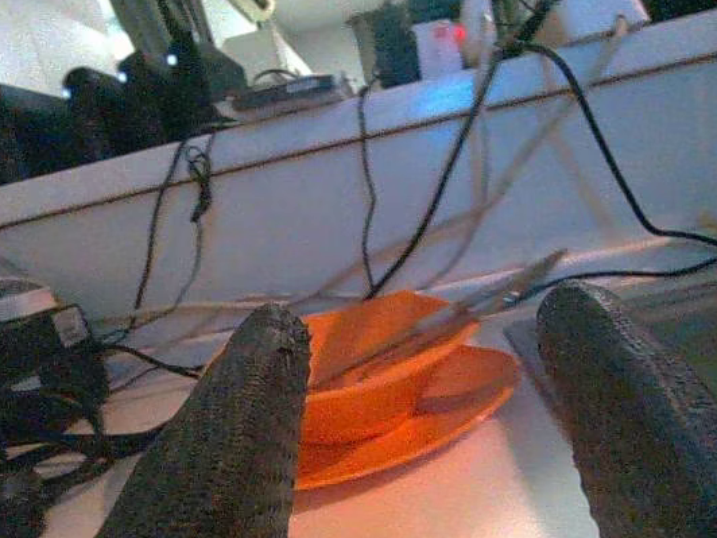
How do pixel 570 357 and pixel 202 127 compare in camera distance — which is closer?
pixel 570 357

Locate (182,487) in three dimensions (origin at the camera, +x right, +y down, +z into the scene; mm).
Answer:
(-20, 25, 62)

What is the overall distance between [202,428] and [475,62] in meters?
0.504

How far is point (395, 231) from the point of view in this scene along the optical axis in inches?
20.49

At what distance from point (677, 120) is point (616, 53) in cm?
8.5

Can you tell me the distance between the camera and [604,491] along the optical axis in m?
0.076

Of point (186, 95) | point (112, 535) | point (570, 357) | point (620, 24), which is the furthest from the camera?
point (186, 95)

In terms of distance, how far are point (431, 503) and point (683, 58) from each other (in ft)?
1.431

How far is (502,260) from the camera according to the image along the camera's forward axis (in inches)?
20.86

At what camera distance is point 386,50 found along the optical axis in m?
0.558

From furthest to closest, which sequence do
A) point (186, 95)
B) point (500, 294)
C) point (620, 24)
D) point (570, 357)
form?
point (186, 95), point (620, 24), point (500, 294), point (570, 357)

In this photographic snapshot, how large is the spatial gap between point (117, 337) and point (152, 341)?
38 mm

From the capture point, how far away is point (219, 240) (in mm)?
546

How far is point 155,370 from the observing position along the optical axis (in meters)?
0.558

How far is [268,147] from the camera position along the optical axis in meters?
0.512

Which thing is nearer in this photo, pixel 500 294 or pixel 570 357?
pixel 570 357

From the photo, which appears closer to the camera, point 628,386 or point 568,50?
point 628,386

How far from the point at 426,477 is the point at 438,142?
312mm

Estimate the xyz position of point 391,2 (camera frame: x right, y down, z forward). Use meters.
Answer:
(0.034, -0.271, 0.558)

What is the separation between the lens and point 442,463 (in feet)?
0.985

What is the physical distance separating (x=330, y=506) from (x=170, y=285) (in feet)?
1.135

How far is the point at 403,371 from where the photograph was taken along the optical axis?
0.293 m

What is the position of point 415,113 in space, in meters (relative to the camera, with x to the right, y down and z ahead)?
(0.051, -0.138, 0.488)
